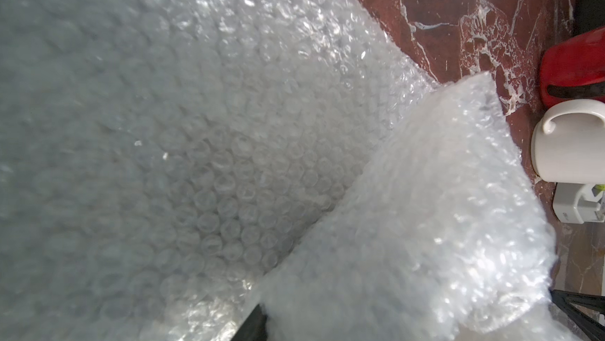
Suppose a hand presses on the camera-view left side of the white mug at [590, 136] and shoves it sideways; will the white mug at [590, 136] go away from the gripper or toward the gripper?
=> away from the gripper
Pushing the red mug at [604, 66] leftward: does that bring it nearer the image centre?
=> yes
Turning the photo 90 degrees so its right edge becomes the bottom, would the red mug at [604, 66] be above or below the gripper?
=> below
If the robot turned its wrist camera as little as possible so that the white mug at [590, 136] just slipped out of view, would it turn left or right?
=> left
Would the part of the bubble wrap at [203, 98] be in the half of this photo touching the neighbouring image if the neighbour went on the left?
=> yes
